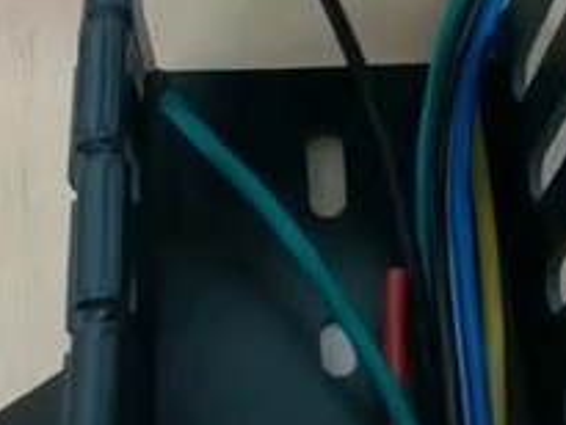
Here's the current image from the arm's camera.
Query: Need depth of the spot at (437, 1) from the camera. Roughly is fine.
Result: The depth is 14 centimeters.
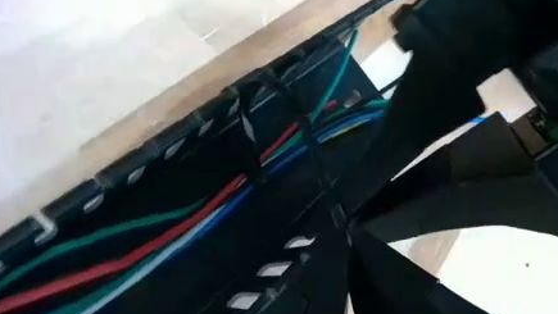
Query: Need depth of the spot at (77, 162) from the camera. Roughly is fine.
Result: The depth is 15 centimeters.
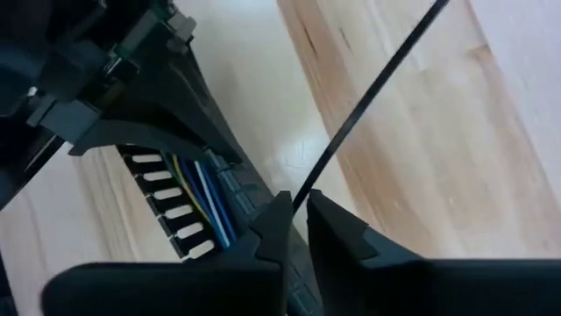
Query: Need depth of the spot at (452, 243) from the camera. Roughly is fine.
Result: The depth is 15 centimeters.
